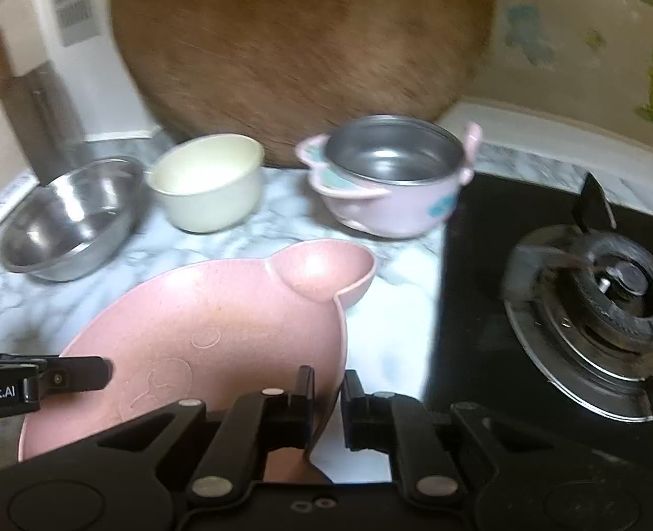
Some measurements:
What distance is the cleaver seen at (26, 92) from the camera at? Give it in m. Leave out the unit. 0.332
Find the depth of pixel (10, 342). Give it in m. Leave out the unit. 0.280
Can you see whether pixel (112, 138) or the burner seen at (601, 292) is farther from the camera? pixel (112, 138)
